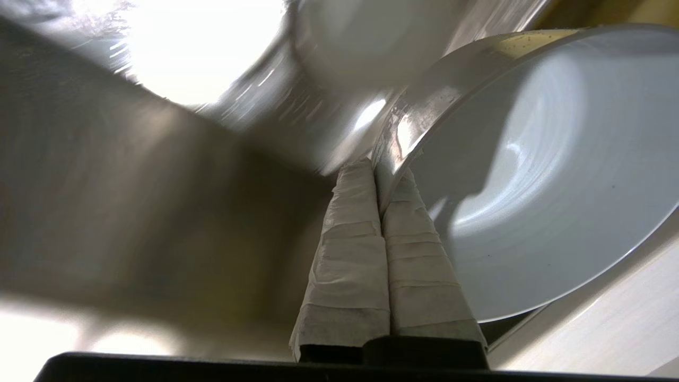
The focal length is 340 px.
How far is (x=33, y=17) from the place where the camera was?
0.27 metres

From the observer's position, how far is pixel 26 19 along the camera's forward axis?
266 millimetres
